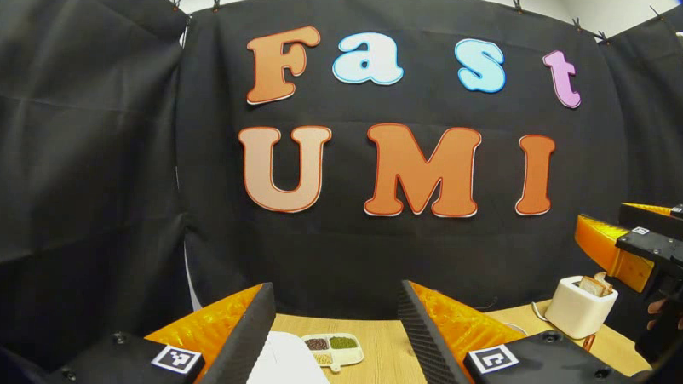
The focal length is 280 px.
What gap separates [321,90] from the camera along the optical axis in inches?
33.22

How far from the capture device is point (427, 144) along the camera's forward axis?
31.24 inches

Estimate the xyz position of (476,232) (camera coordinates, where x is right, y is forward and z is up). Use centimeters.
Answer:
(42.8, 78.0, -15.2)

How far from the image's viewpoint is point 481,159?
76.3 cm

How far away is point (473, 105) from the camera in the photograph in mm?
758

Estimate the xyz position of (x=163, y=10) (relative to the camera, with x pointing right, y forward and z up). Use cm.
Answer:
(-73.6, 69.2, 83.7)

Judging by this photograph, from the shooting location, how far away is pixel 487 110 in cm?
74.9

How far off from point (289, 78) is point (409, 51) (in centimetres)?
42.8

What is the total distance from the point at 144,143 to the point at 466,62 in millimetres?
1143

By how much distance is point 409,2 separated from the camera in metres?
0.77

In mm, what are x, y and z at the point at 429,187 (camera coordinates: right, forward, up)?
(269, 798, 12)

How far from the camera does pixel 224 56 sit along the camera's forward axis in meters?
0.86

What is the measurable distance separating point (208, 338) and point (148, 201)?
3.032 feet

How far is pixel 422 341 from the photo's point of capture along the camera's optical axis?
98 mm

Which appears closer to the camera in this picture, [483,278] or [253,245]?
[483,278]

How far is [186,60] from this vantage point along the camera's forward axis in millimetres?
865

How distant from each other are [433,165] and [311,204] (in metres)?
0.41

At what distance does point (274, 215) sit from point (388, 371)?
2.124ft

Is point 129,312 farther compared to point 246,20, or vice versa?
point 246,20

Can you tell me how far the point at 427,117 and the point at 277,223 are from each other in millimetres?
627

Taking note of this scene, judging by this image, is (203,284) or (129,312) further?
(203,284)
